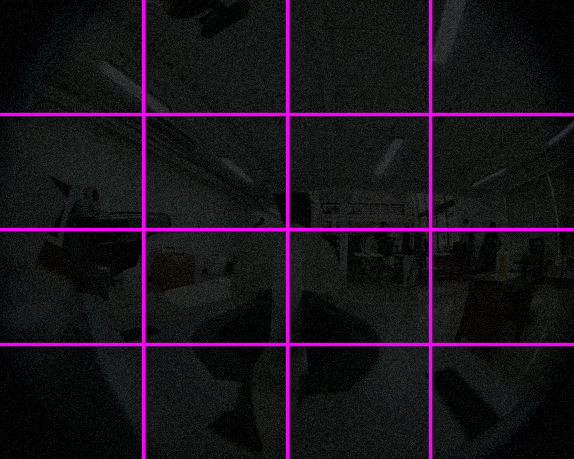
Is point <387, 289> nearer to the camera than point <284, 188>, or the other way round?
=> Point <387, 289> is nearer.
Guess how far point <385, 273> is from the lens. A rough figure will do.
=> Close to 3.4m.
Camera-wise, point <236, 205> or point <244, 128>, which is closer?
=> Point <244, 128>.
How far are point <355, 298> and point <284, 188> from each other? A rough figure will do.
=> ~3.5m
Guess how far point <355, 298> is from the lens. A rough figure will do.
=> Roughly 2.3m from the viewpoint.
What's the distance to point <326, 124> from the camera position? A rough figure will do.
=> Depth: 1.8m.
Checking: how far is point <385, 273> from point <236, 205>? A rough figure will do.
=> Looks like 5.3m.
